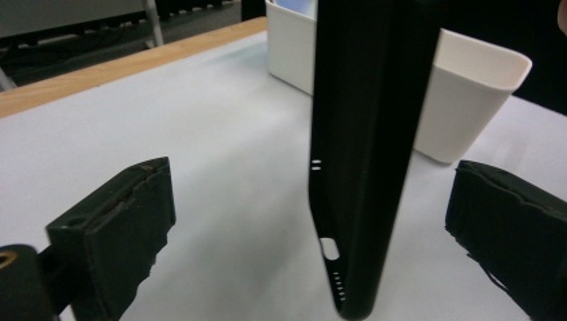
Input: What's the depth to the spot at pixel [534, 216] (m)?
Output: 0.066m
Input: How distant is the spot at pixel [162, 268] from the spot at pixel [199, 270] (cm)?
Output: 2.6cm
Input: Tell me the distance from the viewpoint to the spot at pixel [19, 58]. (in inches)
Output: 61.8in
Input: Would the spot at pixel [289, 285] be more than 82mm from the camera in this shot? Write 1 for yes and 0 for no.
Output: 1
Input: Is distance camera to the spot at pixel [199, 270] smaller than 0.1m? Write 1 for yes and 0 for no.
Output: 0
